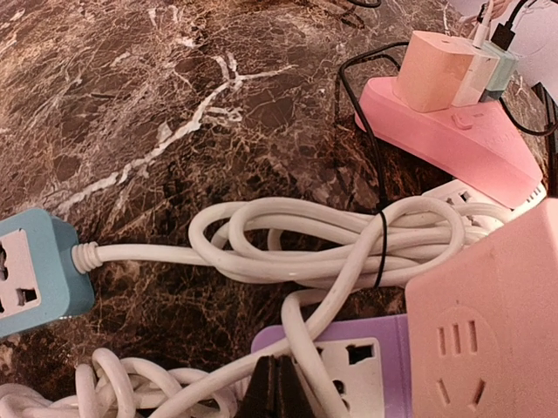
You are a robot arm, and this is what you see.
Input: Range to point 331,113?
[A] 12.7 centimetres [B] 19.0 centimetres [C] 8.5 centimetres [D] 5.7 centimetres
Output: [B] 19.0 centimetres
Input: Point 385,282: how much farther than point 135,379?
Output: 2.2 centimetres
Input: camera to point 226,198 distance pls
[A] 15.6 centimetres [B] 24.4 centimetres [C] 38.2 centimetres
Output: [A] 15.6 centimetres
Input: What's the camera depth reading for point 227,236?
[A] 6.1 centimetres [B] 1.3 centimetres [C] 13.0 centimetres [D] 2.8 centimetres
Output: [C] 13.0 centimetres
